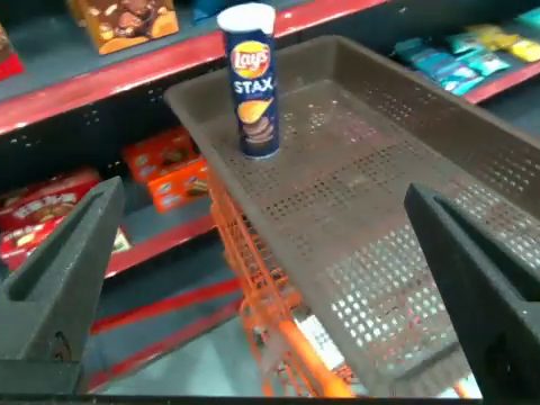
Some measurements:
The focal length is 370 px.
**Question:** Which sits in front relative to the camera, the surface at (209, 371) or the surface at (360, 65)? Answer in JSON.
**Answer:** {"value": "surface at (360, 65)"}

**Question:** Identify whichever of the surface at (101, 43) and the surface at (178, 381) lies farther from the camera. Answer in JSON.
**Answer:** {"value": "surface at (178, 381)"}

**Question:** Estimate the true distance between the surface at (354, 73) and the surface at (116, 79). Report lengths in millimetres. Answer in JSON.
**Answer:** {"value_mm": 402}

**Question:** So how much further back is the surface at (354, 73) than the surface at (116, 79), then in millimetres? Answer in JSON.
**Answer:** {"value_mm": 96}

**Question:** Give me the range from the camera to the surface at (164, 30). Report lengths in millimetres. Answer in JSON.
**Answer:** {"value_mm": 595}

